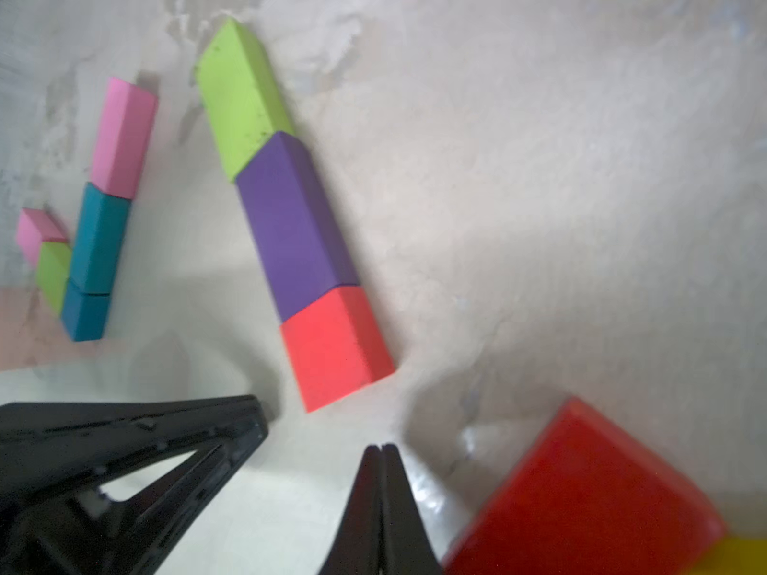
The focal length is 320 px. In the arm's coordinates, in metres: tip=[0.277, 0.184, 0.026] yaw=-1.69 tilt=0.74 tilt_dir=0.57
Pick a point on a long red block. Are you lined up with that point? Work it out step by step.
Long red block: pixel (334, 340)
Going straight down, the gripper lands at: (396, 459)
Gap right in the picture ≈ -0.012 m
Gap up in the picture ≈ 0.036 m
Picture right, in the arm's axes = (cos(yaw), sin(yaw)) = (cos(-1.69), sin(-1.69)) = (-0.119, -0.993)
Picture up, in the arm's axes = (-sin(yaw), cos(yaw)) = (0.993, -0.119)
Move = gap right × picture right + gap up × picture up = -0.012 × (-0.119, -0.993) + 0.036 × (0.993, -0.119) = (0.037, 0.008) m
New position = tip + move = (0.277, 0.184) + (0.037, 0.008) = (0.314, 0.192) m
Distance to move = √(0.037² + 0.008²) = 0.038 m
Lined up (within 0.02 m)? 0.038 ≥ 0.02, so no
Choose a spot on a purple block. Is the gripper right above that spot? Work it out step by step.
Purple block: pixel (305, 258)
Going straight down, the gripper lands at: (396, 459)
Gap right in the picture ≈ -0.024 m
Gap up in the picture ≈ 0.060 m
Picture right, in the arm's axes = (cos(yaw), sin(yaw)) = (cos(-1.69), sin(-1.69)) = (-0.119, -0.993)
Picture up, in the arm's axes = (-sin(yaw), cos(yaw)) = (0.993, -0.119)
Move = gap right × picture right + gap up × picture up = -0.024 × (-0.119, -0.993) + 0.060 × (0.993, -0.119) = (0.062, 0.017) m
New position = tip + move = (0.277, 0.184) + (0.062, 0.017) = (0.339, 0.201) m
Distance to move = √(0.062² + 0.017²) = 0.064 m
Lined up (within 0.02 m)? 0.064 ≥ 0.02, so no
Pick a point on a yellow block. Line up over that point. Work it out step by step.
Yellow block: pixel (739, 556)
Going straight down, the gripper lands at: (396, 459)
Gap right in the picture ≈ 0.076 m
Gap up in the picture ≈ 0.000 m
Picture right, in the arm's axes = (cos(yaw), sin(yaw)) = (cos(-1.69), sin(-1.69)) = (-0.119, -0.993)
Picture up, in the arm's axes = (-sin(yaw), cos(yaw)) = (0.993, -0.119)
Move = gap right × picture right + gap up × picture up = 0.076 × (-0.119, -0.993) + 0.000 × (0.993, -0.119) = (-0.009, -0.075) m
New position = tip + move = (0.277, 0.184) + (-0.009, -0.075) = (0.268, 0.109) m
Distance to move = √((-0.009)² + (-0.075)²) = 0.076 m
Lined up before moving (within 0.02 m)? 0.076 ≥ 0.02, so no
